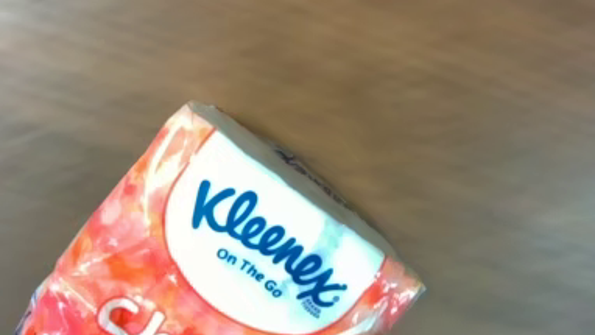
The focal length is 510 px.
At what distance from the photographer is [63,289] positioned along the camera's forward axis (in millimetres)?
88

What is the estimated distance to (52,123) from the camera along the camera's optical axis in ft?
0.328

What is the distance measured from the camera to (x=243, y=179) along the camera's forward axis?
0.084 metres

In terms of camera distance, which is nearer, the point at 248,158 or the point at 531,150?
the point at 248,158

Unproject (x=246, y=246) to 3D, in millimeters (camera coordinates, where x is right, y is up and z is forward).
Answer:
(-9, -14, 85)

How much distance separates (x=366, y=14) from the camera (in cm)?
10.2

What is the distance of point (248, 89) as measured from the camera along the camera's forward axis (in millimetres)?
102

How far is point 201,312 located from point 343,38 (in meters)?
0.059

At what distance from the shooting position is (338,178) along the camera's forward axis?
0.353ft

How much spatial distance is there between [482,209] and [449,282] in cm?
1.8

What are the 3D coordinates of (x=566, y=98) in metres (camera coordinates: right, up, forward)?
(0.057, 0.015, 0.110)

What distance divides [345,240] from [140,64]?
0.172 feet

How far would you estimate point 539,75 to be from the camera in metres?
0.108

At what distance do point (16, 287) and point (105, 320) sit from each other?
0.031 metres

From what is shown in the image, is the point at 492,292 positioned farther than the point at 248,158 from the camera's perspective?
Yes

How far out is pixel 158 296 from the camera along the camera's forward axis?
3.43 inches

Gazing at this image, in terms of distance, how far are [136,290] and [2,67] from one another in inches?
2.00

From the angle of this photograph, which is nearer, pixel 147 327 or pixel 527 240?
pixel 147 327

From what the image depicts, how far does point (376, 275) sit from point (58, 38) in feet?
0.244

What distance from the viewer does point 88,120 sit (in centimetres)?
10.0

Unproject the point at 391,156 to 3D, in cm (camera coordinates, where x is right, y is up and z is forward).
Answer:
(2.0, 0.2, 10.8)
